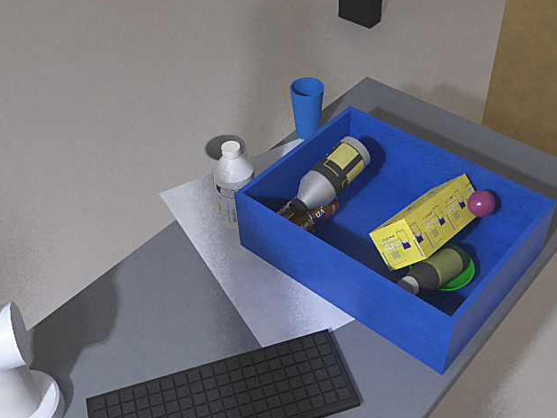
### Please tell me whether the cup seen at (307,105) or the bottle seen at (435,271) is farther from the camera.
That would be the cup.

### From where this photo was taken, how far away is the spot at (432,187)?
That's 120.3 cm.

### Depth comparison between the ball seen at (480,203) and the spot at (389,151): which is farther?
Probably the spot at (389,151).

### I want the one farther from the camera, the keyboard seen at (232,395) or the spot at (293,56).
The spot at (293,56), it's more distant.

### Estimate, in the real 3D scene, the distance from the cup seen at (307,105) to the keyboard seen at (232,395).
I'd say 58.5 cm.

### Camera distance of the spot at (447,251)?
I'd say 105.9 cm.

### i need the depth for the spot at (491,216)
114.4 cm from the camera.

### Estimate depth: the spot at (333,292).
Around 105.3 cm.

